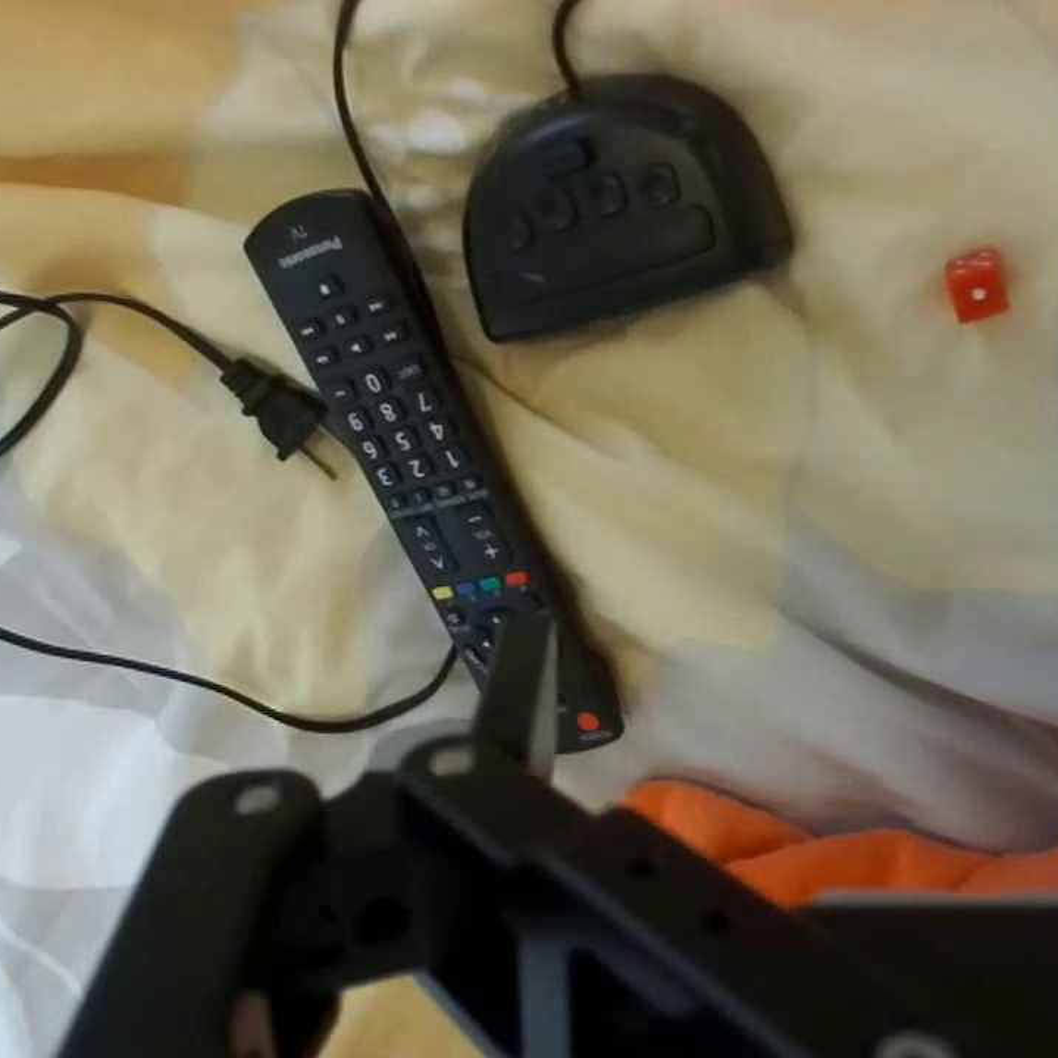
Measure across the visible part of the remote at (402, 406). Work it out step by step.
Physical span ≈ 21.1 cm
Endpoints: (301, 198), (571, 751)
Span in pixels = √((571 − 301)² + (751 − 198)²) = 615 px
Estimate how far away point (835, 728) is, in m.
0.385
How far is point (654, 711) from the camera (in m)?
0.400
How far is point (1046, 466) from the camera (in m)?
0.342
